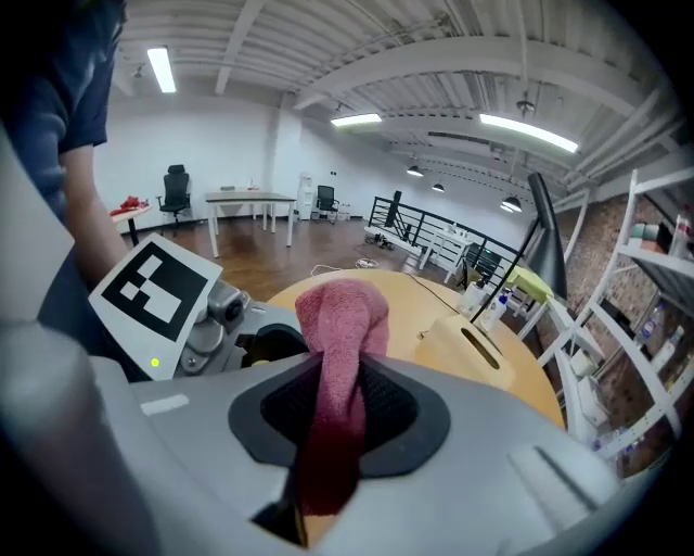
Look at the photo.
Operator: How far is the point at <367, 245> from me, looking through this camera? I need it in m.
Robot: 3.34
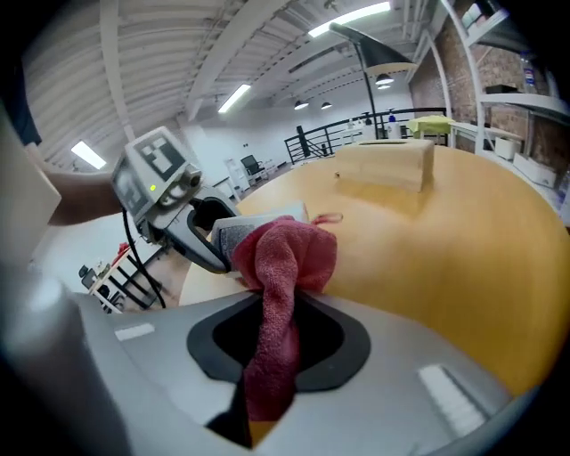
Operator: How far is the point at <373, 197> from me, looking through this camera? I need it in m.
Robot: 0.24
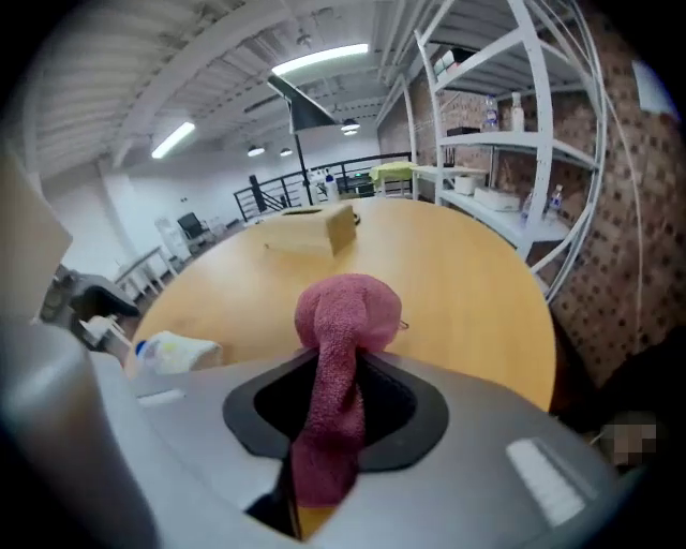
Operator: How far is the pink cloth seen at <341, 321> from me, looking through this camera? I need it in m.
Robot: 0.10
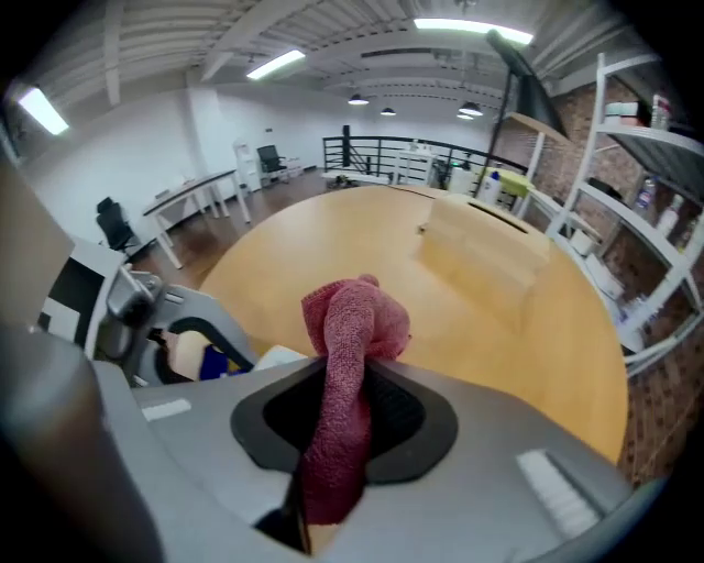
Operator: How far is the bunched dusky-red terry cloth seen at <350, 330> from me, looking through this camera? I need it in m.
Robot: 0.10
